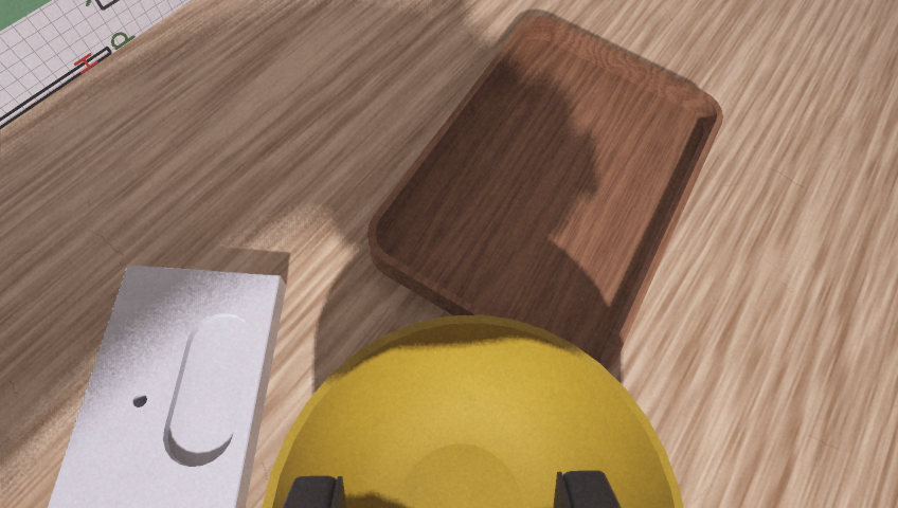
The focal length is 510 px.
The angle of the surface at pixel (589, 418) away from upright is 25°.
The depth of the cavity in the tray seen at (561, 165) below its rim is 0.014 m.
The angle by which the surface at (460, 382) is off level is 52°.
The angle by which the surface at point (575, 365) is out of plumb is 6°.
